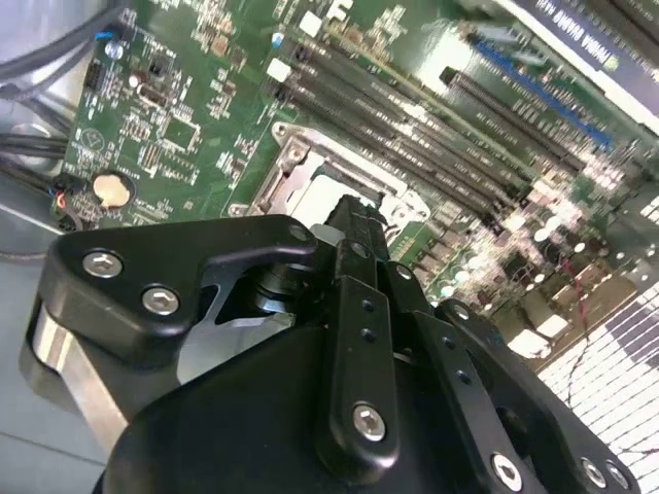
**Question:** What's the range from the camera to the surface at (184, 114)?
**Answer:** 21.3 cm.

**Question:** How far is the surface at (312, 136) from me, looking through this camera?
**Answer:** 21.6 cm.

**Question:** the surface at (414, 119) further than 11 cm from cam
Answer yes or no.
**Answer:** Yes.

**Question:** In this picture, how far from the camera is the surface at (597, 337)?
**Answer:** 24.4 cm.

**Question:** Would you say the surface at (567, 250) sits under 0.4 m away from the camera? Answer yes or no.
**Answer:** Yes.

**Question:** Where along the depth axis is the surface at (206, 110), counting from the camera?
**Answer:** 21.1 cm.

